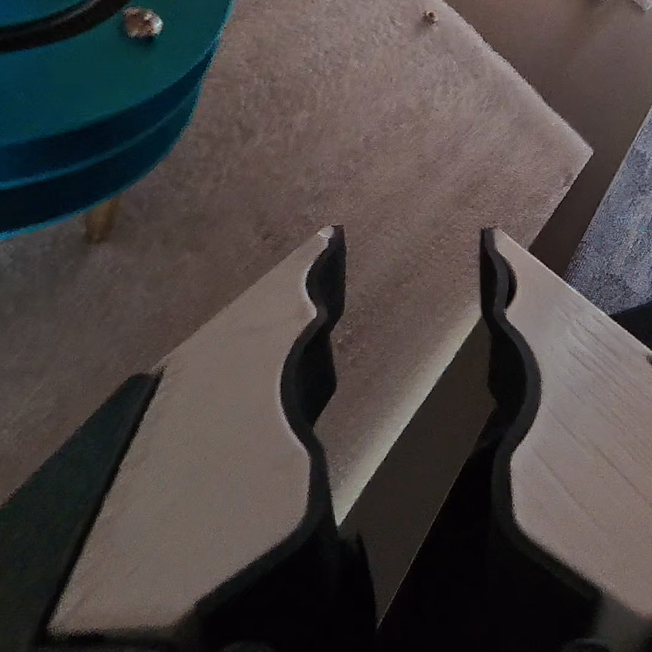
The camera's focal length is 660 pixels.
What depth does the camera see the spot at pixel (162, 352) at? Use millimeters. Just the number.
176
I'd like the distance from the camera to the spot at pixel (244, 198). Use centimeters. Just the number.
20.3
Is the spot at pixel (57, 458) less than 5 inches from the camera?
Yes.
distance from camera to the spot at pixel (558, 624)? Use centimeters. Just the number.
7.0
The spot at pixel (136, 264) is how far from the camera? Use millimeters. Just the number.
183
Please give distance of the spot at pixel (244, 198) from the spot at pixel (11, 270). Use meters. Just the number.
0.065
